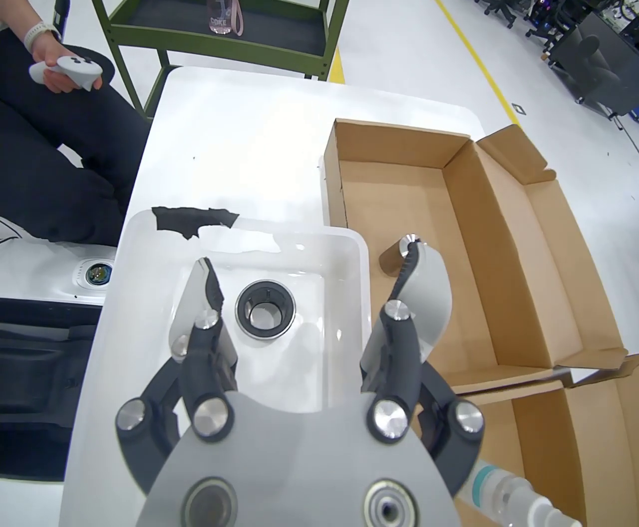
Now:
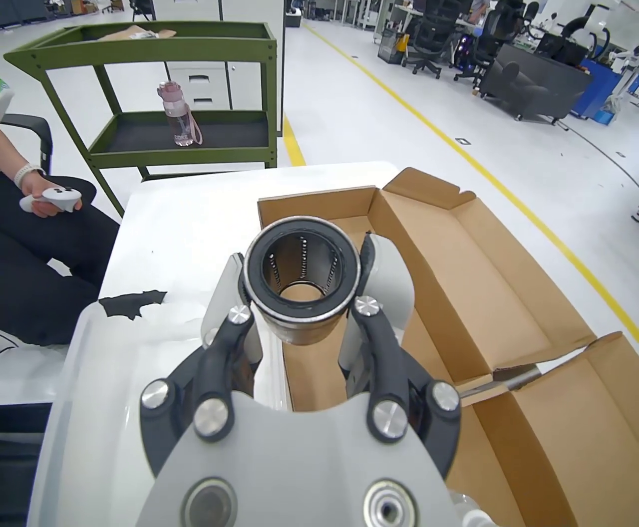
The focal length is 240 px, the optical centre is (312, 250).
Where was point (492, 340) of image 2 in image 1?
[556, 335]
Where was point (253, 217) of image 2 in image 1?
[314, 141]
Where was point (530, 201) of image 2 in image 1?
[565, 194]
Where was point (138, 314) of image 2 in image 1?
[195, 234]
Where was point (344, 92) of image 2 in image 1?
[404, 12]
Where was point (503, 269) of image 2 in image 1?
[561, 263]
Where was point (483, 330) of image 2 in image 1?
[550, 324]
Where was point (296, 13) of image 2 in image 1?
out of view
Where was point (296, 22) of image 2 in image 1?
out of view
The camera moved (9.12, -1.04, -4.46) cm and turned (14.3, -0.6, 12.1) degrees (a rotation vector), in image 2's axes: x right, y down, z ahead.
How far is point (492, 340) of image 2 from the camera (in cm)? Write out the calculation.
Same point in image 1: (556, 335)
Lens distortion: too large to triangulate
Depth by eye ≈ 26.5 cm
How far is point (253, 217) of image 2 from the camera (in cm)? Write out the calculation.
Same point in image 1: (314, 141)
Lens distortion: small
With the camera's turn undone = (314, 141) rotated by (-14.3, 0.6, -12.1) degrees = (301, 208)
Parallax in x = 301 − 253 = 48 px
Pixels from centre = 301 − 312 = -11 px
Depth = (focal length × move right − pixels from centre × move ahead) ÷ parallax = (240 × 9.12 − (-11) × (-4.46)) ÷ 48 = (2188.8 − 49.06) ÷ 48 = 2139.74 ÷ 48 = 44.6 cm
